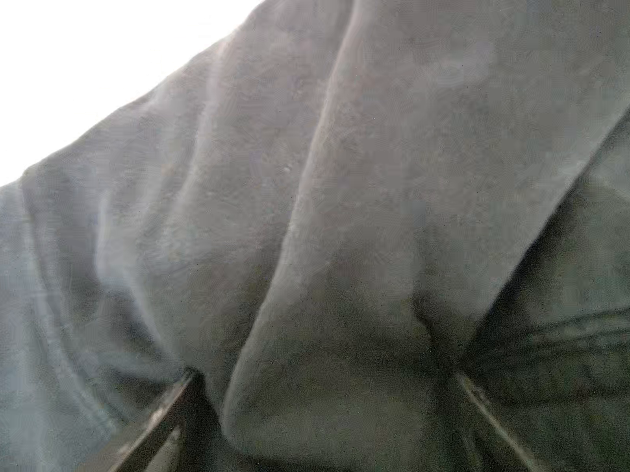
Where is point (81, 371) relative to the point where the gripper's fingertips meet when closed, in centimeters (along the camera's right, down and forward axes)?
(-8.7, -0.3, 0.6)

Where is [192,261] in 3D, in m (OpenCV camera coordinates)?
(-0.042, 0.008, 0.093)

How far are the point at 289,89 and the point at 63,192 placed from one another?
0.340 feet

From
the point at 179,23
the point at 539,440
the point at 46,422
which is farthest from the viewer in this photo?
the point at 179,23

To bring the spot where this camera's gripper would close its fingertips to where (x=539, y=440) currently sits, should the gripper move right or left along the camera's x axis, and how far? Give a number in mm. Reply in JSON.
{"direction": "right", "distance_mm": 63}

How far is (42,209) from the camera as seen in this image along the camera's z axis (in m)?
0.112

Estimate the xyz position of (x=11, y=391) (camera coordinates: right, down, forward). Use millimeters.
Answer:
(-116, 56, 106)

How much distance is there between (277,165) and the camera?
98 millimetres

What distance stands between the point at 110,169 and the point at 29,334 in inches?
2.63

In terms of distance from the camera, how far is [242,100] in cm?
10.6

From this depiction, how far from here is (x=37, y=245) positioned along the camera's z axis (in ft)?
0.352

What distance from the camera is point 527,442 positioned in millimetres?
62

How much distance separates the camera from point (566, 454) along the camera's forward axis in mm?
72

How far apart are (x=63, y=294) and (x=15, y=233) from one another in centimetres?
3.5

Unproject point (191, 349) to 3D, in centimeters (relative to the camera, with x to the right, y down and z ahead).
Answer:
(-4.2, 3.6, 9.2)

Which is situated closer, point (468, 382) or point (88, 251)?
point (468, 382)

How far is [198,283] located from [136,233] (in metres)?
0.031

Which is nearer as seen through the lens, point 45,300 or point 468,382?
point 468,382

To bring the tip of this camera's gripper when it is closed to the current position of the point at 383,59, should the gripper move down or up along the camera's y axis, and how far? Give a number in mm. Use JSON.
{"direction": "up", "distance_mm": 106}

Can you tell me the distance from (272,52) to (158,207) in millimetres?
74

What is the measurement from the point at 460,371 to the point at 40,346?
154mm

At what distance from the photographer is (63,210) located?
11.3cm

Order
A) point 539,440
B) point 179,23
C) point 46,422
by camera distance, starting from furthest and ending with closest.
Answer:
point 179,23
point 46,422
point 539,440

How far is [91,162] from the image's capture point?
0.119 m

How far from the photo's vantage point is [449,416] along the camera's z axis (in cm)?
8.6

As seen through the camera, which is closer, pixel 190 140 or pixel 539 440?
pixel 539 440

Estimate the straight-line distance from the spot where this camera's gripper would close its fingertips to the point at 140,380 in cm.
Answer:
6.8
